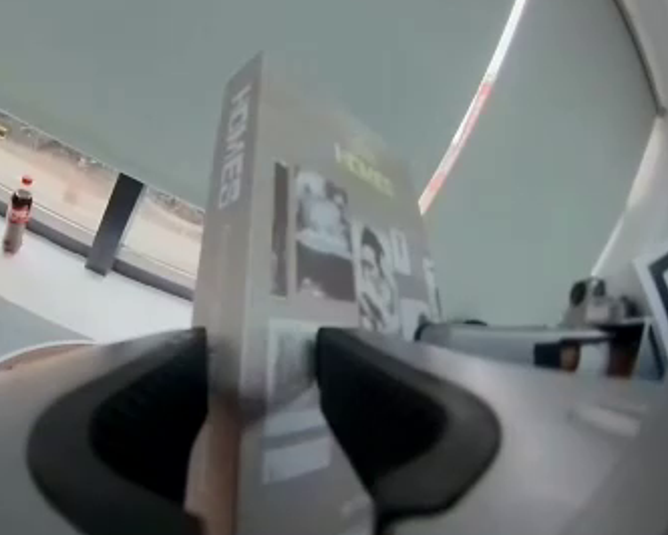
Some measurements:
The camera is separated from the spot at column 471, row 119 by 90 centimeters.
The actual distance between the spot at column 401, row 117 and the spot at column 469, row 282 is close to 77 centimeters.
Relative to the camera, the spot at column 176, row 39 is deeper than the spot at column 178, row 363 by 42 centimeters.
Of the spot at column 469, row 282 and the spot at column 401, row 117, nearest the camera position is the spot at column 401, row 117.
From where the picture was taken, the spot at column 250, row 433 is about 9 centimeters away.
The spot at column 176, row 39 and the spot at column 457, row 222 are 106 centimeters apart.
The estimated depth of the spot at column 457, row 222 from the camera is 109 centimeters.
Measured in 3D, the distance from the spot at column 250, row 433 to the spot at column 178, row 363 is 3 centimeters.
